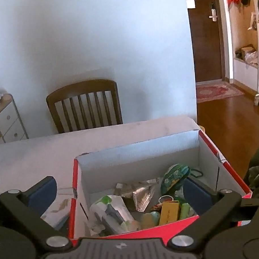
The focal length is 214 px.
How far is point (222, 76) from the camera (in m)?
2.991
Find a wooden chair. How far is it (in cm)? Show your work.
Location: (85, 106)
Edges: (49, 111), (119, 99)
Apparent span = sqrt((119 - 49)^2 + (111 - 99)^2) = 71 px
Actual span: about 44.3 cm
Distance = focal length * actual span / apparent span = 214 * 44.3 / 71 = 133.5 cm
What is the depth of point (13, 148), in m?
0.755
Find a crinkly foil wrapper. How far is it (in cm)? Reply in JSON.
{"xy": [142, 194], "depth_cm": 41.0}
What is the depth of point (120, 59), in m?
1.320
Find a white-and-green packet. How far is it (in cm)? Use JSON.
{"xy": [114, 211], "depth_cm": 33.8}
